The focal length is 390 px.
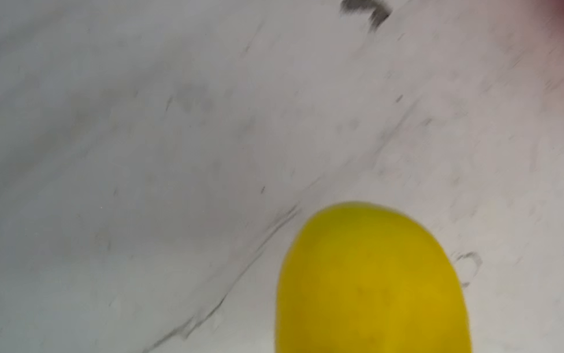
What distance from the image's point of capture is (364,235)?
0.215 ft

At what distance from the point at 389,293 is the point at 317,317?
0.49 inches

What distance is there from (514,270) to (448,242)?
0.046 metres

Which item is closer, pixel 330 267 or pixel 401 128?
pixel 330 267

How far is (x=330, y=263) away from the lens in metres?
0.065

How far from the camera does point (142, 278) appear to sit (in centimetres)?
24.6

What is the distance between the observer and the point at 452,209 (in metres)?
0.227

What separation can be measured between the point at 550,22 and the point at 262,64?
19.6cm

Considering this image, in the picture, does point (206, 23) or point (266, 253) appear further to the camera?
point (206, 23)

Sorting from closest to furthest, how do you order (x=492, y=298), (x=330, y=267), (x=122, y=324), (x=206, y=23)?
(x=330, y=267), (x=492, y=298), (x=122, y=324), (x=206, y=23)

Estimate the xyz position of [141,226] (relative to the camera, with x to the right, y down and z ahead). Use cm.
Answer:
(-7.7, 2.8, 25.1)

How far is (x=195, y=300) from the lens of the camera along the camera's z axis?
0.239 metres

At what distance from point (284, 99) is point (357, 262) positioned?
0.652 feet

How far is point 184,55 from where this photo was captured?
26.6 cm

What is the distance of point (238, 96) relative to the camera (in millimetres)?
257

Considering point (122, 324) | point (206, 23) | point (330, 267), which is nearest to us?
point (330, 267)

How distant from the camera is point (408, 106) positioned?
0.242 metres

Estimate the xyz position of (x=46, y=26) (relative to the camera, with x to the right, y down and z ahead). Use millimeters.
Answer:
(-133, -81, 279)

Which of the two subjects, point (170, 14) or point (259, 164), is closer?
point (259, 164)

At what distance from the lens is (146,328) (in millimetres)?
240

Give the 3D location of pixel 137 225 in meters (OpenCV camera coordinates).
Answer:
(-0.079, 0.028, 0.251)

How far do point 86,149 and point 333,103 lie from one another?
14.6 centimetres

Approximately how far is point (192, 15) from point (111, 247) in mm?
139
